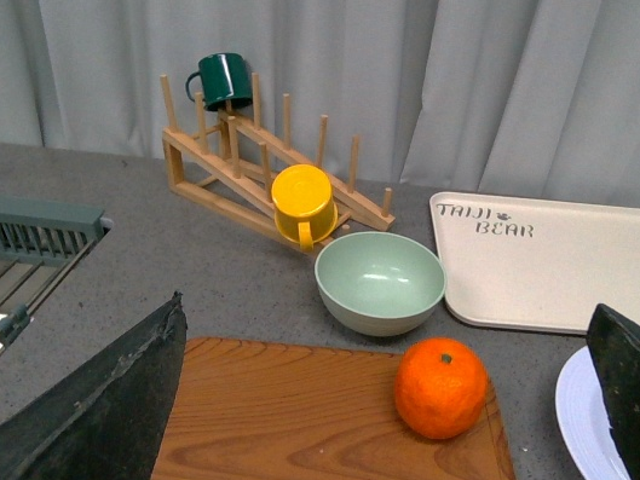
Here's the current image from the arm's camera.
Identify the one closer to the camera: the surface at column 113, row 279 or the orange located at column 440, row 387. orange located at column 440, row 387
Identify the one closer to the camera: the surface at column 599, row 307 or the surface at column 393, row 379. surface at column 599, row 307
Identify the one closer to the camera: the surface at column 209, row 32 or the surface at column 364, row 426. surface at column 364, row 426
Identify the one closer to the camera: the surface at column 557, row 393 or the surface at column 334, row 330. surface at column 557, row 393
